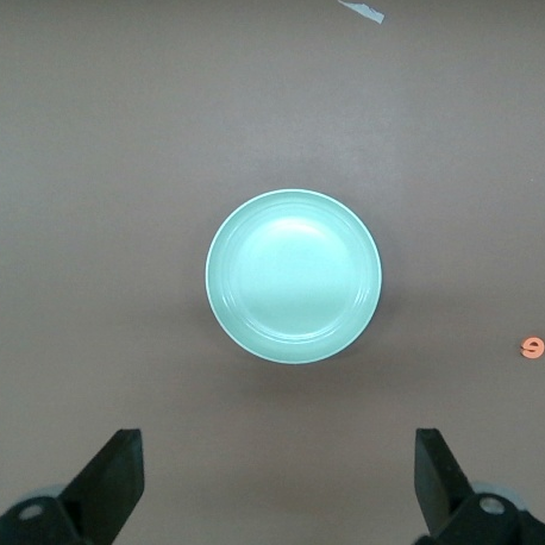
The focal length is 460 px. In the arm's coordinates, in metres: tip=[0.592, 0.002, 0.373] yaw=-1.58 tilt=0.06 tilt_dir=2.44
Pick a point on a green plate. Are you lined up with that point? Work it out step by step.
Green plate: at (294, 274)
Spot straight below the gripper: (313, 275)
Gap right in the picture ≈ -0.021 m
Gap up in the picture ≈ 0.001 m
Picture right, in the arm's axes = (cos(yaw), sin(yaw)) = (cos(-1.58), sin(-1.58)) = (-0.009, -1.000)
Picture up, in the arm's axes = (-sin(yaw), cos(yaw)) = (1.000, -0.009)
Move = gap right · picture right + gap up · picture up = -0.021 · (-0.009, -1.000) + 0.001 · (1.000, -0.009) = (0.001, 0.021) m
Target = tip + move = (0.592, 0.002) + (0.001, 0.021) = (0.593, 0.023) m
Length of the move = √(0.001² + 0.021²) = 0.021 m
Lined up (within 0.02 m)? 0.021 ≥ 0.02, so no
